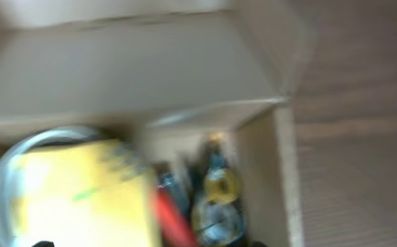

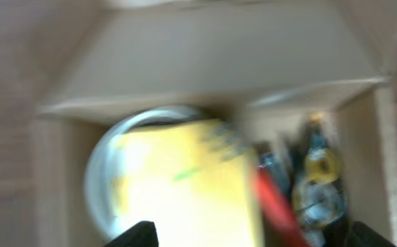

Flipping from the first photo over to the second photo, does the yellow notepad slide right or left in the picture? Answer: right
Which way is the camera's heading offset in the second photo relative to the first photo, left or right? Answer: left
